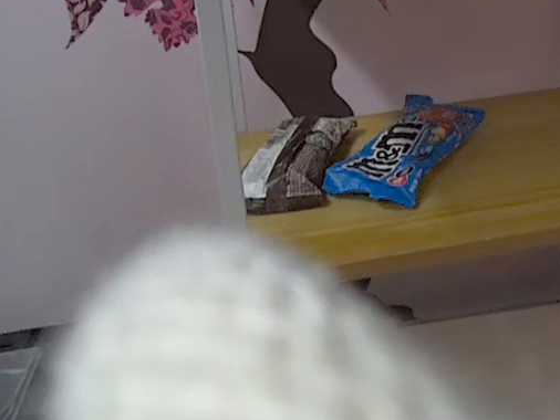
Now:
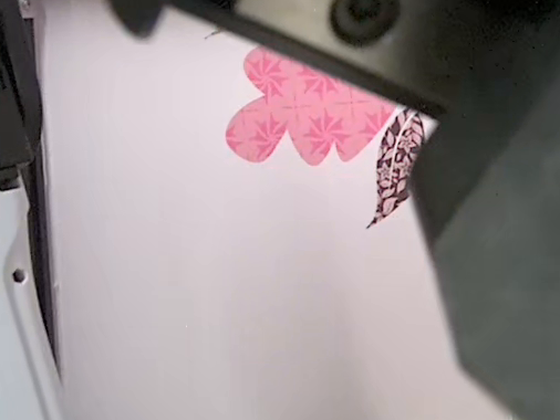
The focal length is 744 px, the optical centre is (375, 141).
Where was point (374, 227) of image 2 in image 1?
[74, 44]
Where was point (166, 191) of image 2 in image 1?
out of view
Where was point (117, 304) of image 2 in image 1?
out of view
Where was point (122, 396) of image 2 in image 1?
out of view
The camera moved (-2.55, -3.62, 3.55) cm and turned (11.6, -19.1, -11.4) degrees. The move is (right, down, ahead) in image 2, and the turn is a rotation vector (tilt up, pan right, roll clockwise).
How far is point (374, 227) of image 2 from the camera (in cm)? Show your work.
Same point in image 1: (74, 44)
Lens distortion: small, but non-square pixels can throw off triangulation
Depth ≈ 58.2 cm
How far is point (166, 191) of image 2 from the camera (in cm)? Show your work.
Same point in image 1: out of view, so can't triangulate
Depth ≈ 62.5 cm
